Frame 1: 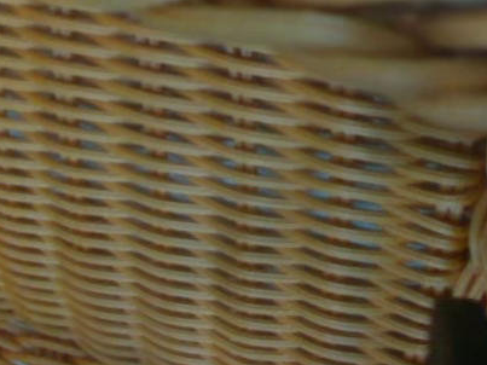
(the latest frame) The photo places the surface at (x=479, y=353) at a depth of 10.4 centimeters.
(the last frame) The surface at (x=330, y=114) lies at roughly 15.8 centimeters from the camera.
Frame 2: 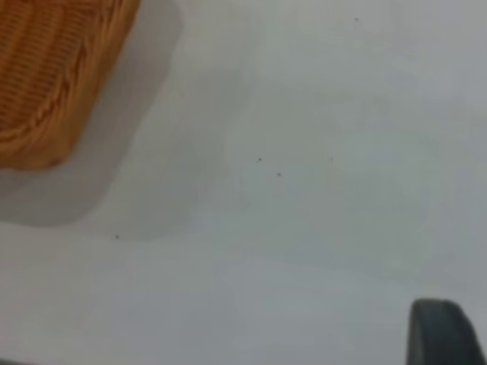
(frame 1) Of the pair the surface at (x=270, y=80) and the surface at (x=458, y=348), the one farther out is the surface at (x=270, y=80).
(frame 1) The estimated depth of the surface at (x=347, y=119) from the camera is 15.8 centimeters.
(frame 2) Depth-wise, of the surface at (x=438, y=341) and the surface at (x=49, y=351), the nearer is the surface at (x=438, y=341).
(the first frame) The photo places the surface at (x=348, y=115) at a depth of 15.7 centimeters.
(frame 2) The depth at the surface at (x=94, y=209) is 46.8 centimeters.
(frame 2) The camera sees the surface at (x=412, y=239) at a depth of 45.1 centimeters.
